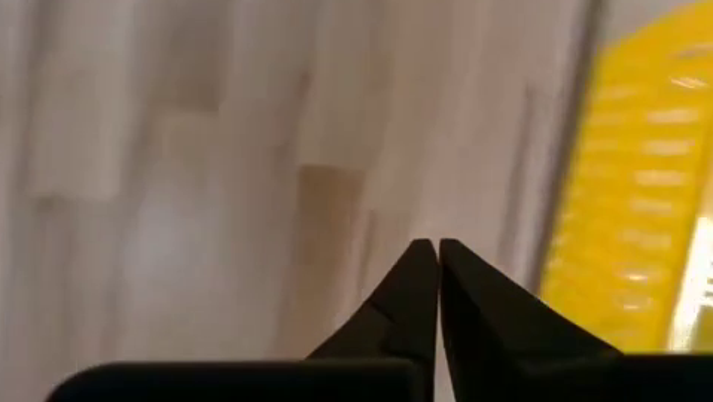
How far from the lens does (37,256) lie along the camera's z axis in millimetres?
245

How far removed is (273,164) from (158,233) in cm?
6.8

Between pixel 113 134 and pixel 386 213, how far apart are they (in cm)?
14.8

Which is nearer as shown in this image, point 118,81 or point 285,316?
point 118,81

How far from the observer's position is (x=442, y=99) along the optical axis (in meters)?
0.28

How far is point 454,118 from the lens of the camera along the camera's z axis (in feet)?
0.94

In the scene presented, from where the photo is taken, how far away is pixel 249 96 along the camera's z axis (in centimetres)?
25.5

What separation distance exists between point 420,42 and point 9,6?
0.652 ft

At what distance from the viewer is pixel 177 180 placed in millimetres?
254

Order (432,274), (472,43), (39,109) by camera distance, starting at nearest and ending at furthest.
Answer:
(432,274), (39,109), (472,43)

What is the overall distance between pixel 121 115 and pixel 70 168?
3.5 centimetres

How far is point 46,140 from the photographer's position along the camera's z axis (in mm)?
237

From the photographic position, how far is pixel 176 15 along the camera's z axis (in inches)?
9.44

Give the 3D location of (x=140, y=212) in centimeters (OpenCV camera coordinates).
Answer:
(-10.8, 0.5, 25.3)

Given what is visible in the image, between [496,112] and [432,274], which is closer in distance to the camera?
[432,274]

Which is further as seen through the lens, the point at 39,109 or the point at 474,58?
the point at 474,58

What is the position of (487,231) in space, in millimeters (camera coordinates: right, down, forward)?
(85, 20, 307)

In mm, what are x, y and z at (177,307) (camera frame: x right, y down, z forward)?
(-94, 56, 267)

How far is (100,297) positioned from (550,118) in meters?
0.28

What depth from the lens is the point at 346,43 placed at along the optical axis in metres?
0.26

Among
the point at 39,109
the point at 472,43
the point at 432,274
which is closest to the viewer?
the point at 432,274

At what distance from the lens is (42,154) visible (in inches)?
9.34

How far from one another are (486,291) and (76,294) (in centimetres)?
23.9
